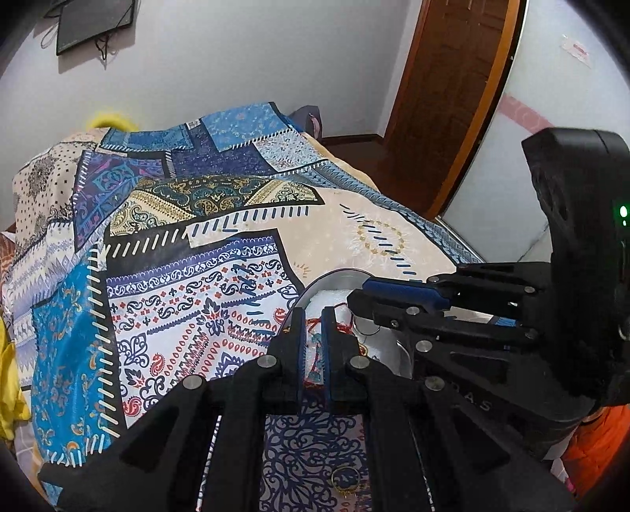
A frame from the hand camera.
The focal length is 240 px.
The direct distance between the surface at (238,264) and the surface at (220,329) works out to 0.058 m.
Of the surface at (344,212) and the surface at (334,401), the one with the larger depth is the surface at (344,212).
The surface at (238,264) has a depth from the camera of 0.197 m.
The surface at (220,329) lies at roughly 0.164 m from the camera.
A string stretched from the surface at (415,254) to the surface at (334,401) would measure 0.213 m.
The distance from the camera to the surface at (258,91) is 1.140 m.
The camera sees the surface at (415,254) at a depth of 0.248 m.
